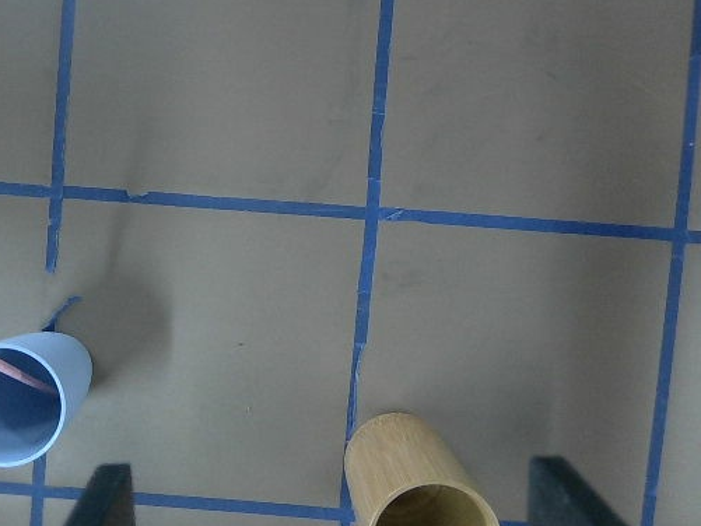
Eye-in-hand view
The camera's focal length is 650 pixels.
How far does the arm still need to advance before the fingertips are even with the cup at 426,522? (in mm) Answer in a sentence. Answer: The cup at 426,522 lies ahead of the gripper tips, along the gripper axis, by 288mm.
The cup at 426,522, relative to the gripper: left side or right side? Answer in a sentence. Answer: To bring the tool in line with the cup at 426,522, nudge it right.
